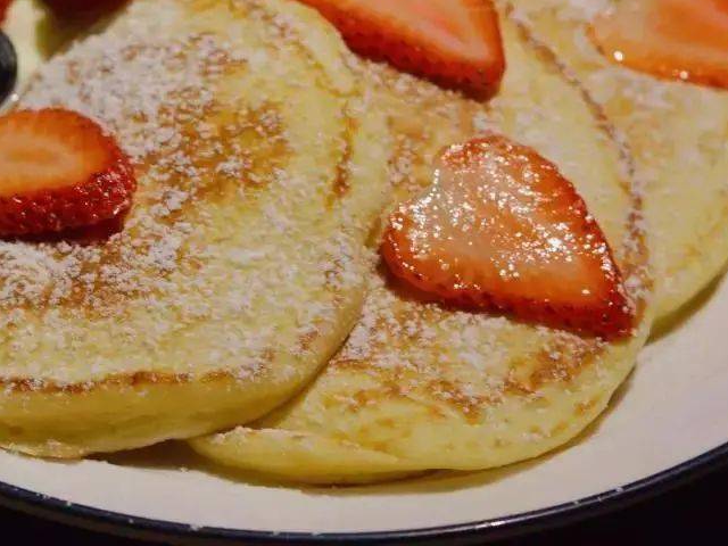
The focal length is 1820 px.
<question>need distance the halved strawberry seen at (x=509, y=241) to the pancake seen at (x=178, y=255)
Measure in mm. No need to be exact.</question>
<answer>Approx. 48 mm</answer>
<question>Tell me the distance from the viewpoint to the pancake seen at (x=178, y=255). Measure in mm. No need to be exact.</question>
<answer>Approx. 261 mm</answer>
